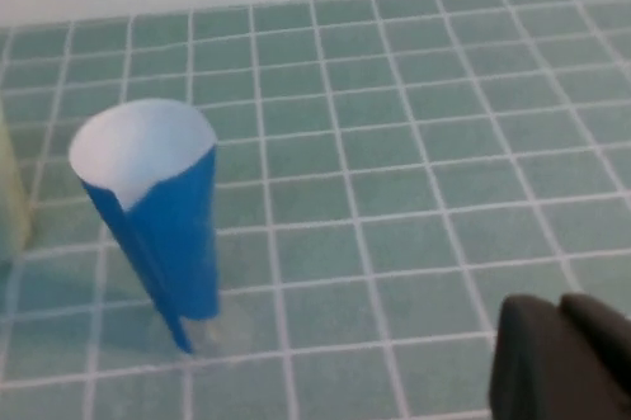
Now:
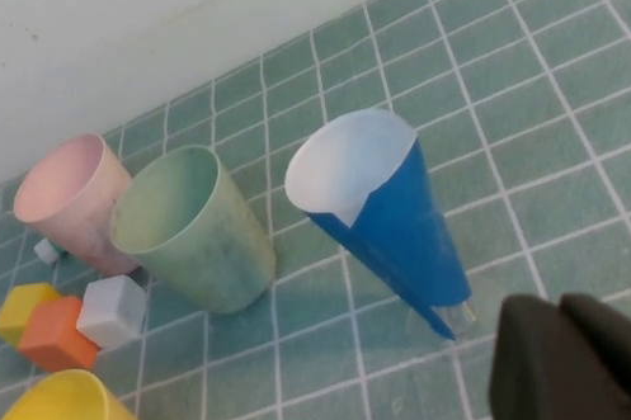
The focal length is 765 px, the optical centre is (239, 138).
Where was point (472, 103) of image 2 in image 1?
[265, 136]
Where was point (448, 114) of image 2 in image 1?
[240, 140]
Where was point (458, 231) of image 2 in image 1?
[221, 251]
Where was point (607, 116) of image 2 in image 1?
[376, 185]
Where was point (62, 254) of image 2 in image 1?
out of view
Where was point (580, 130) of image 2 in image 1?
[351, 190]
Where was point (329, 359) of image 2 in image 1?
[56, 345]
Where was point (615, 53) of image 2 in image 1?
[395, 133]
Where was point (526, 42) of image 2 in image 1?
[325, 98]
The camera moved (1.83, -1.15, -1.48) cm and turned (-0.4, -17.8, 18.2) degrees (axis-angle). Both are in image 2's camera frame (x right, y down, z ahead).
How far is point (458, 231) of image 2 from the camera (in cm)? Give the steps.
Match in image 1: (221, 251)
Lens distortion: small
Without the rotation = (221, 251) rotated by (0.4, 17.8, -18.2) degrees = (499, 212)
Disparity in x = 499 − 458 = 41 px
Pixels from centre = 499 − 239 = 260 px
Depth = (focal length × move right − pixels from centre × move ahead) / disparity = (765 × 1.83 − 260 × (-1.48)) / 41 = (1399.95 − (-384.8)) / 41 = 1784.75 / 41 = 43.5 cm
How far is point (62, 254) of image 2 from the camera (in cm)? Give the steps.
Match in image 1: out of view, so can't triangulate
Estimated depth ≈ 62.2 cm
